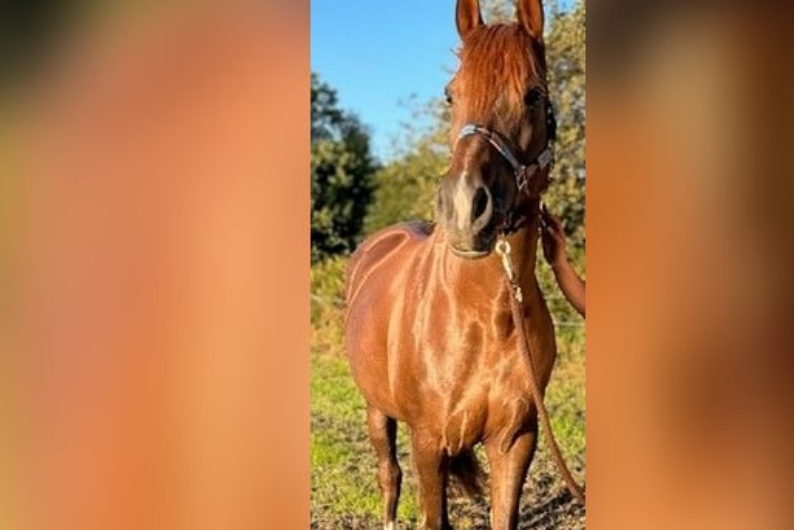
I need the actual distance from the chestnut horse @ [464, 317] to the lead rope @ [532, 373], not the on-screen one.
0.27 m or so.

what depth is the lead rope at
Around 2.34 m.

